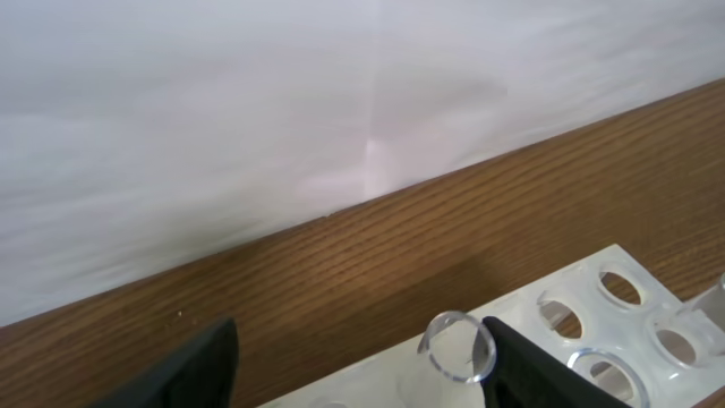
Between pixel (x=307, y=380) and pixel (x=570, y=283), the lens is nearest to pixel (x=570, y=283).
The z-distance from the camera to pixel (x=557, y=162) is 12.8 in.
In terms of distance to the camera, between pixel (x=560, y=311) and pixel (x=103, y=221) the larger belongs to pixel (x=103, y=221).
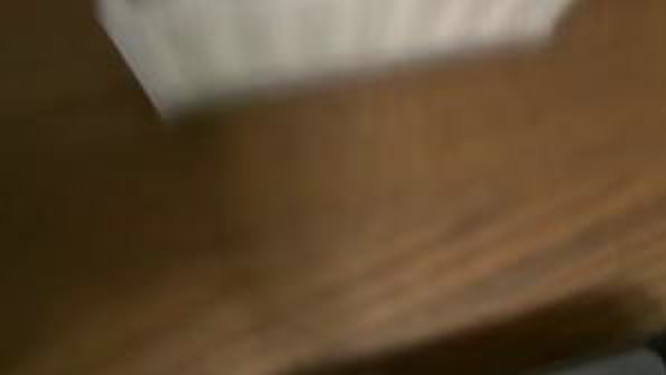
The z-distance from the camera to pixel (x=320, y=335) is 11.9 in.
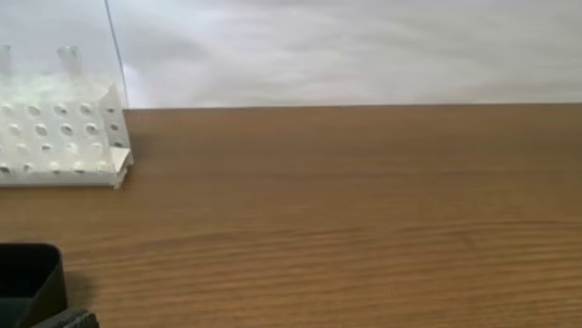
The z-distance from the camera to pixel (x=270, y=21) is 23.4 in.
